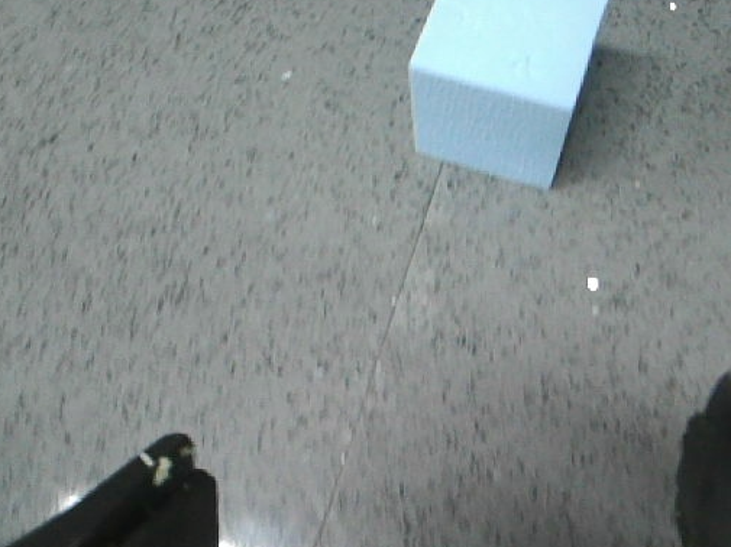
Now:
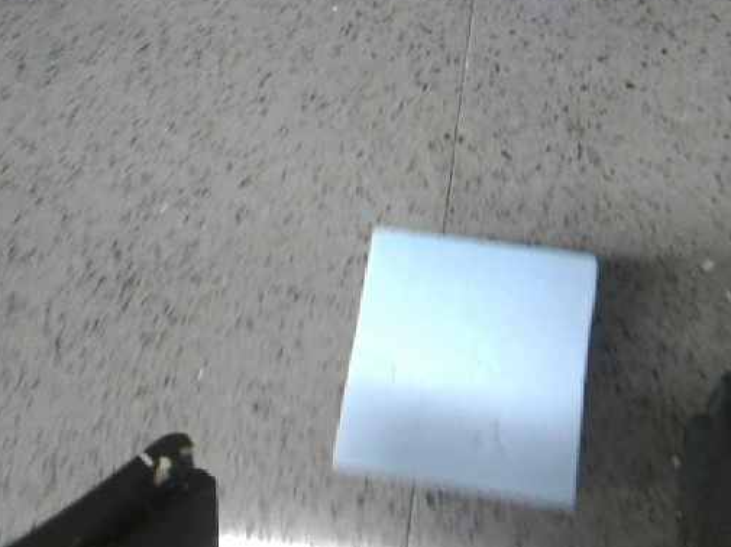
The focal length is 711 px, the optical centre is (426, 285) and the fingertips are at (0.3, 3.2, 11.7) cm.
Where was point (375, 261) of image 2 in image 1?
out of view
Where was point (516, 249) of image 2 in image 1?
out of view
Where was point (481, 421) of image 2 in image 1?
[518, 55]
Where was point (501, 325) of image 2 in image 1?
[541, 4]
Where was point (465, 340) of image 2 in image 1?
[515, 8]
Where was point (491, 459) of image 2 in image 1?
[522, 78]
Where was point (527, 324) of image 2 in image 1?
[559, 6]
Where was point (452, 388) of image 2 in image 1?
[501, 33]
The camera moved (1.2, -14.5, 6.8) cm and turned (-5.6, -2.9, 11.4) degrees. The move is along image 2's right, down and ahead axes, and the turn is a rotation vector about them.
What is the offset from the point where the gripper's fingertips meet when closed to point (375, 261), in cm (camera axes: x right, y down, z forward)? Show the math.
In image 1: out of view, so can't triangulate
Depth by eye ≈ 18.9 cm
Right of the camera = (x - centre x) · depth / focal length = (375 - 426) · 18.9 / 711 = -1.4 cm
Down from the camera = (y - centre y) · depth / focal length = (261 - 285) · 18.9 / 711 = -0.6 cm
From the fingertips = (right, down, depth) - fingertips = (-1.4, -0.6, 18.9) - (0.3, 3.2, 11.7) = (-1.7, -3.8, 7.2) cm
Between the fingers? no
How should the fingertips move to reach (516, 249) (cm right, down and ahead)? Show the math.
In image 1: out of view, so can't triangulate
Depth by eye ≈ 18.6 cm
Right of the camera = (x - centre x) · depth / focal length = (516 - 426) · 18.6 / 711 = 2.4 cm
Down from the camera = (y - centre y) · depth / focal length = (249 - 285) · 18.6 / 711 = -0.9 cm
From the fingertips = (right, down, depth) - fingertips = (2.4, -0.9, 18.6) - (0.3, 3.2, 11.7) = (2.1, -4.1, 6.9) cm
Between the fingers? no
